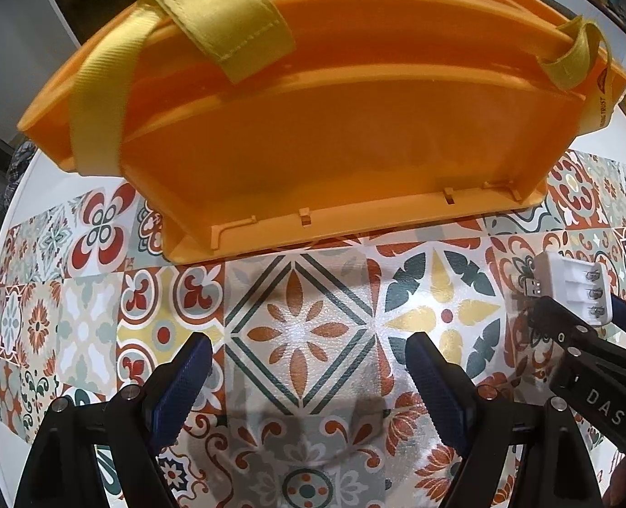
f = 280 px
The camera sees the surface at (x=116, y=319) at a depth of 17.1cm.
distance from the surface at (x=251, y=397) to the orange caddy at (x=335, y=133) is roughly 14.5cm
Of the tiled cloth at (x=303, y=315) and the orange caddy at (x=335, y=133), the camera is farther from the tiled cloth.
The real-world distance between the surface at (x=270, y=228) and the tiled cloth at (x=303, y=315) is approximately 5.6cm.
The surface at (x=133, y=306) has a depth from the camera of 17.4cm.
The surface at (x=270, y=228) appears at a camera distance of 16.8cm.
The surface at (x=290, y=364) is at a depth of 15.2cm.
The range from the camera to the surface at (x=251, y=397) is 14.6cm.
